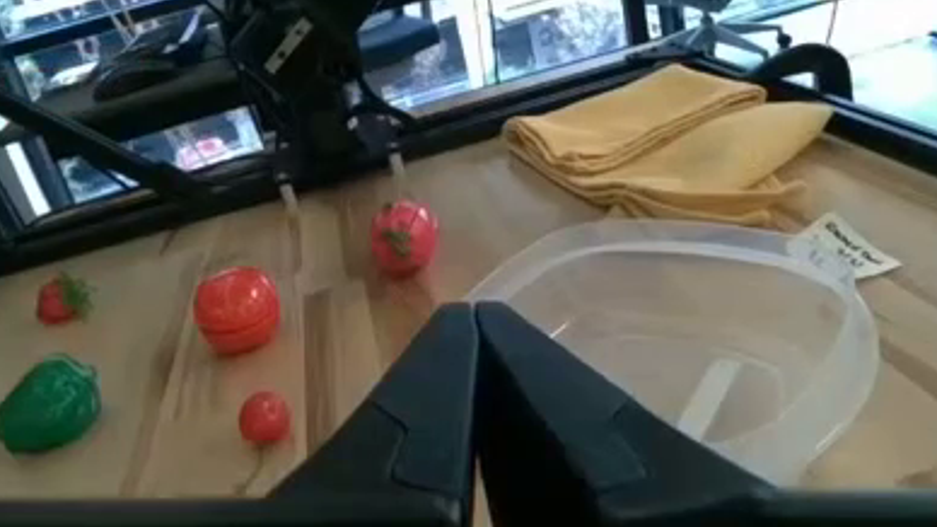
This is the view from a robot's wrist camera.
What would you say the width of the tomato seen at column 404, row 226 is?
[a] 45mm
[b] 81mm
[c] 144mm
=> [a]
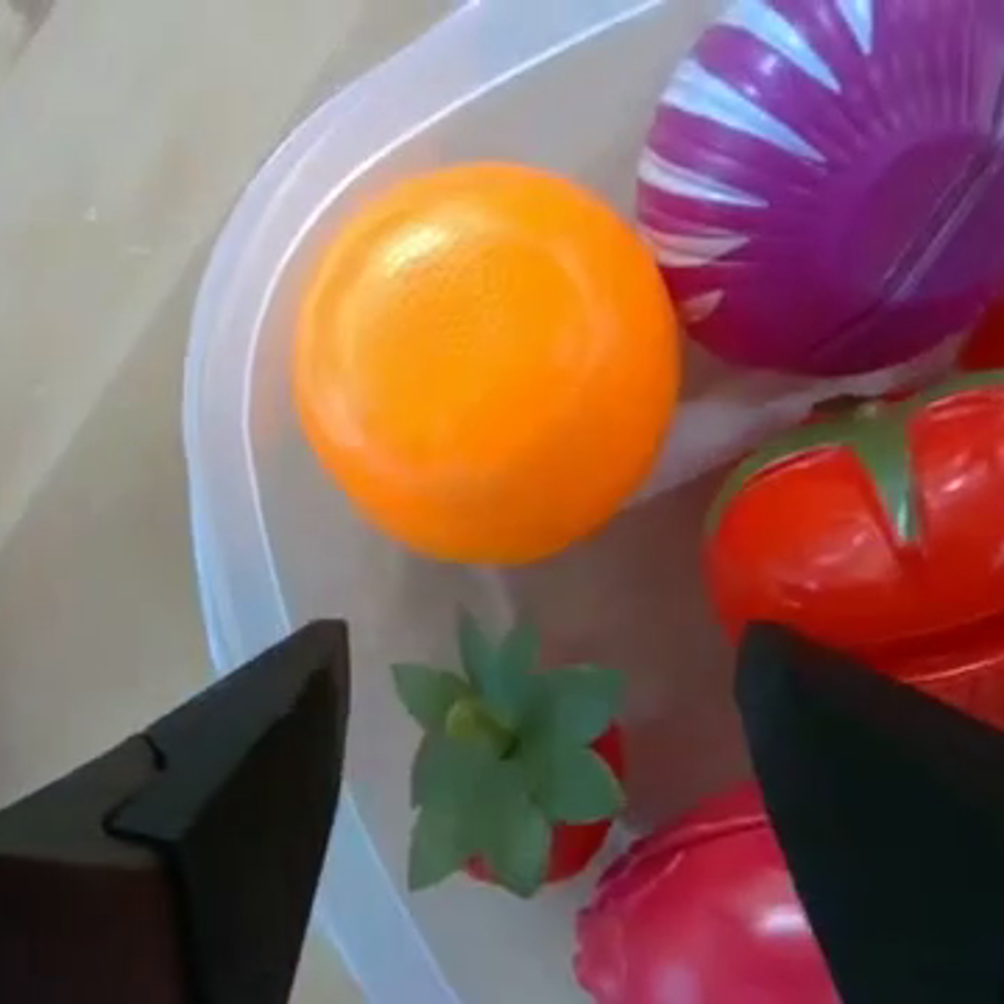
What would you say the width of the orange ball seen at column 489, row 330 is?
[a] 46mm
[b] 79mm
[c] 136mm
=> [a]
